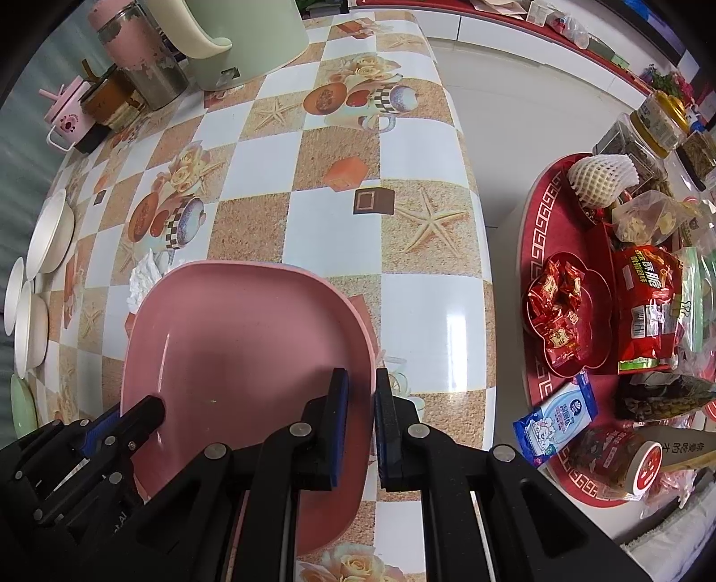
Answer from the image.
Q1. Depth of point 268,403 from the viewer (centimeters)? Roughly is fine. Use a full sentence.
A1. The range from the camera to point 268,403 is 13cm.

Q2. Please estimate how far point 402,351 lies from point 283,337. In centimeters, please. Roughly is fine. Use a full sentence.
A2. A straight line from point 402,351 to point 283,337 would be 6cm long.

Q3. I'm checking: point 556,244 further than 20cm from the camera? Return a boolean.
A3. True

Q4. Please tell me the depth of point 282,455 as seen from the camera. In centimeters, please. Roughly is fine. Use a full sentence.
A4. The depth of point 282,455 is 6cm.

